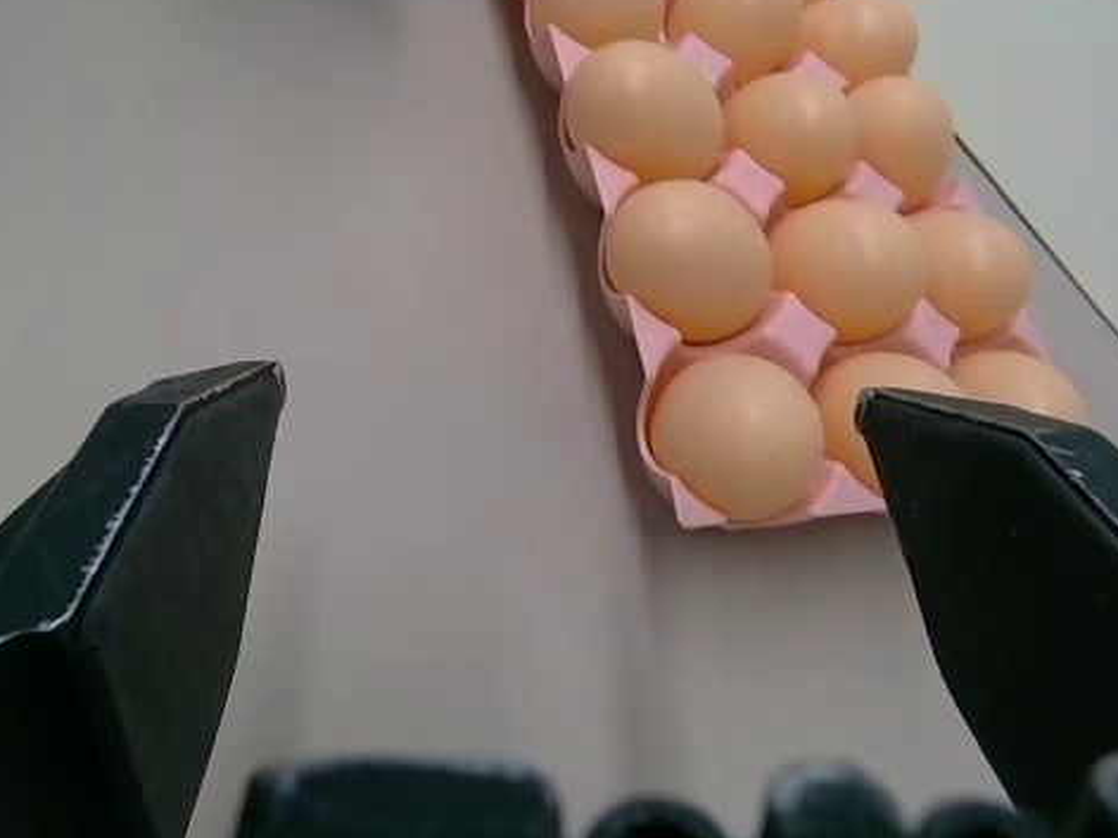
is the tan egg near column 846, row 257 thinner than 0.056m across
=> Yes
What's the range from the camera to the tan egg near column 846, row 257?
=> Roughly 0.246m
